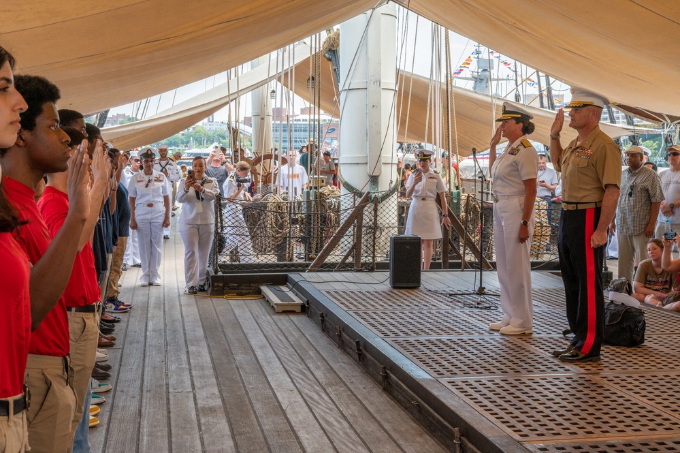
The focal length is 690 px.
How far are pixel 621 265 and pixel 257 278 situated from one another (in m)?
3.70

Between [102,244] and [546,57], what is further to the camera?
[546,57]

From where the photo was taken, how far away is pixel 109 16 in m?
3.04

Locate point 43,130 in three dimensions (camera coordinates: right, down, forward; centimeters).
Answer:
(-70, -23, 163)

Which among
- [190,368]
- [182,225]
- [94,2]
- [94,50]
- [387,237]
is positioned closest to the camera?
[94,2]

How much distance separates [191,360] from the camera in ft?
14.8

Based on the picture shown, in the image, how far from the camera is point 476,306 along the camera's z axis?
5.50m

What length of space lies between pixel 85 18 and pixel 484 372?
8.40ft

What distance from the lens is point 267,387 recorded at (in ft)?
12.8

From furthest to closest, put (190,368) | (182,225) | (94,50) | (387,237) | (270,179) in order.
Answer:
1. (270,179)
2. (387,237)
3. (182,225)
4. (190,368)
5. (94,50)

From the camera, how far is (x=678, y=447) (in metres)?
2.59

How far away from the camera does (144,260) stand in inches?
297

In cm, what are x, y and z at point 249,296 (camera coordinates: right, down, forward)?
(-91, 71, 696)

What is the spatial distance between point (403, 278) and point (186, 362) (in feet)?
7.94

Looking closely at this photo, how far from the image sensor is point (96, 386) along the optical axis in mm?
3781

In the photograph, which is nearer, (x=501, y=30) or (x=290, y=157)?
(x=501, y=30)

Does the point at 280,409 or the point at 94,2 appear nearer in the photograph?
the point at 94,2

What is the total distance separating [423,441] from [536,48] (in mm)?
3219

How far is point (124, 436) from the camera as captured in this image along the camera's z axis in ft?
10.3

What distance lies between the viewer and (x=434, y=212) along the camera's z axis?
728cm

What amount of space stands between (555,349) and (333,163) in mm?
10528

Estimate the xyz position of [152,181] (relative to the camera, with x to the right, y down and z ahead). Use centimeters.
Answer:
(-204, -49, 749)

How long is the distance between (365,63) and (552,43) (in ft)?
12.2
